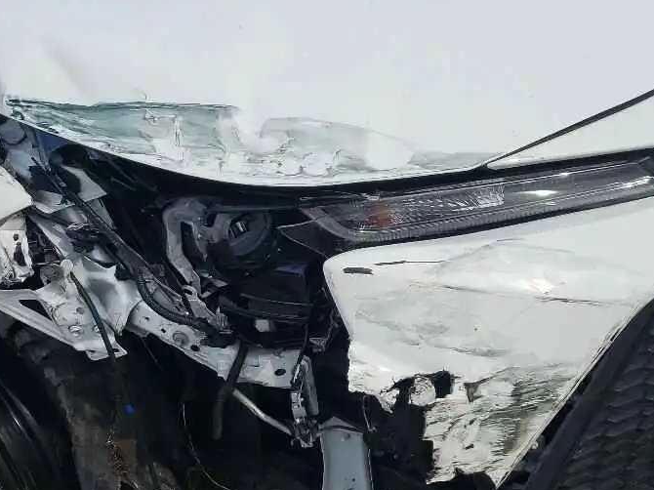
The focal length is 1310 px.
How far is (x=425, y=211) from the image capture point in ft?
6.19

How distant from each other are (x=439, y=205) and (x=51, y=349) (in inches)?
32.2

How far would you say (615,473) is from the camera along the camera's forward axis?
202cm

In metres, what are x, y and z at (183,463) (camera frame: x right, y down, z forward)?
(-0.27, 0.41, 2.44)

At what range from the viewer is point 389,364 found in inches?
70.9

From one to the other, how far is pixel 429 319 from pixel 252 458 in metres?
0.87

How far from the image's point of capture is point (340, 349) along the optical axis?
1.96m

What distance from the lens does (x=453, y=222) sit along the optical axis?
6.16 feet

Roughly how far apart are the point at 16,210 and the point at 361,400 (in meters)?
0.61

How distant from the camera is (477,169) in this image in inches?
74.4

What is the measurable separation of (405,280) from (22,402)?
2.97ft

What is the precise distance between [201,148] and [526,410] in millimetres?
607

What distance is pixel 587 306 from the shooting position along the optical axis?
1839 millimetres

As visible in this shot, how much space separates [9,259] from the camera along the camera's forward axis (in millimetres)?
2035

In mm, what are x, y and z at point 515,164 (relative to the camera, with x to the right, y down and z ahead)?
(273, -115, 1895)

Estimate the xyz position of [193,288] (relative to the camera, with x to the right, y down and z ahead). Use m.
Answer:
(-0.21, 0.07, 2.03)

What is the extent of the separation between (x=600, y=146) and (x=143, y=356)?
0.89 meters

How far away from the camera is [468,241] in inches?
73.1
